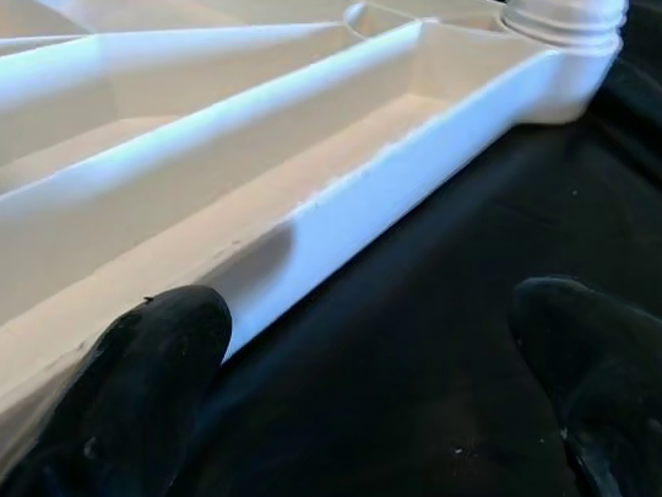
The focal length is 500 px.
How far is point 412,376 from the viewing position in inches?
5.70

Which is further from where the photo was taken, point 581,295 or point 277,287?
point 277,287

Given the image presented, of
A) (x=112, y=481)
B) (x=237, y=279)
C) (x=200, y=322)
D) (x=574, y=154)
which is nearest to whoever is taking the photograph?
(x=112, y=481)

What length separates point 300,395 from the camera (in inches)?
5.48

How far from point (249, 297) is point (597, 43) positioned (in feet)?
0.69

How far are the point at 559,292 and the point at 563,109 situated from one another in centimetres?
19.5

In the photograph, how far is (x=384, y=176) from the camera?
0.15m

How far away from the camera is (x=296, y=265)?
13.2 centimetres

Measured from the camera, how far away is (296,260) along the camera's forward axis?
13.1cm

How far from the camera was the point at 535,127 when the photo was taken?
0.855 feet

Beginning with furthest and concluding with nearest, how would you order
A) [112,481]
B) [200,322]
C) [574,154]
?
[574,154]
[200,322]
[112,481]

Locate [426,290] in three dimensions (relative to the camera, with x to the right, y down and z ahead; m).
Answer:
(0.033, 0.014, 0.172)

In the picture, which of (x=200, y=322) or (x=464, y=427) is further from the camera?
(x=464, y=427)

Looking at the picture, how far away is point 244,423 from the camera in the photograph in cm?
13.2

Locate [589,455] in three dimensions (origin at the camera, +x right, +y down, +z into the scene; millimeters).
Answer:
(39, 31, 74)

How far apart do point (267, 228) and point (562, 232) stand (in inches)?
5.41

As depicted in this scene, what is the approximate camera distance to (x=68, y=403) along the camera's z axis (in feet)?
0.20

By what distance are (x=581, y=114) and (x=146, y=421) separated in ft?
0.90

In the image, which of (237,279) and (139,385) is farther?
(237,279)

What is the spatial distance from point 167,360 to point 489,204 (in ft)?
0.57

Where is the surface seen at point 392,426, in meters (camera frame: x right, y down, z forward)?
(0.017, 0.048, 0.133)

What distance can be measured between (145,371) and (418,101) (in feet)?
0.68

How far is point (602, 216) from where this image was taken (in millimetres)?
213
